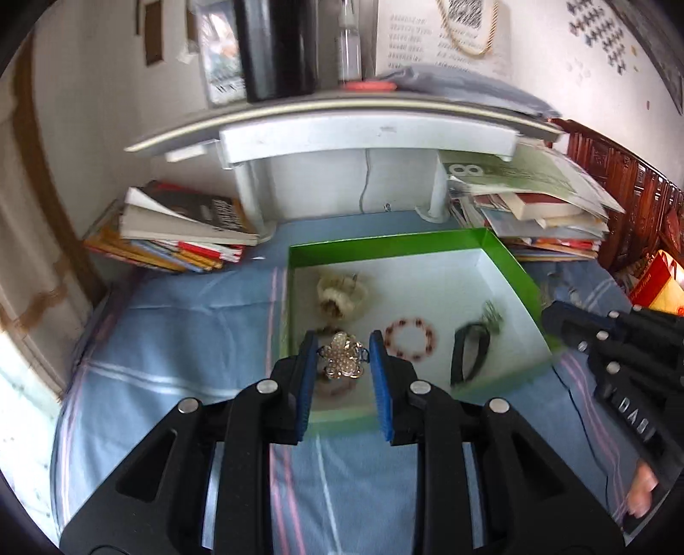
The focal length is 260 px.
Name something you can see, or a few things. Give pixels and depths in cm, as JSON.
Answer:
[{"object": "green box", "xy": [384, 248], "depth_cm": 32.2}, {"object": "gold flower brooch", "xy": [342, 362], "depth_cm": 11.6}, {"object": "white shelf", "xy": [342, 128], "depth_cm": 16.4}]

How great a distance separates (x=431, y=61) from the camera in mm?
257

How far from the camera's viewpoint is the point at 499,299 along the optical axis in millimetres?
312

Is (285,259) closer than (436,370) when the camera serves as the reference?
No

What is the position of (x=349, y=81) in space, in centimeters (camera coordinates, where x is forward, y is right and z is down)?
(25.7, 1.0, -22.7)

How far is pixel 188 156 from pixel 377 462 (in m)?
0.315

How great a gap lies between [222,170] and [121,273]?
0.275 m

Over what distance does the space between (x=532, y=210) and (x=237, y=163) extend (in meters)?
0.339

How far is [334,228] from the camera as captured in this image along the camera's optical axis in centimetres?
48.9

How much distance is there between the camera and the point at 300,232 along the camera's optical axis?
47.8 cm

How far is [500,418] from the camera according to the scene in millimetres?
56

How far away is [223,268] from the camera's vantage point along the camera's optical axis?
0.379 metres

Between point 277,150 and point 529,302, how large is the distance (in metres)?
0.304

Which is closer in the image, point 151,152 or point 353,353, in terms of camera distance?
point 353,353

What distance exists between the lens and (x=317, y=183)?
48.4cm

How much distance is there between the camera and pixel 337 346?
120mm

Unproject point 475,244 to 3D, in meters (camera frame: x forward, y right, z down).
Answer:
(0.338, 0.189, -0.037)

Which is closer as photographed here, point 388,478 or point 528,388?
point 388,478
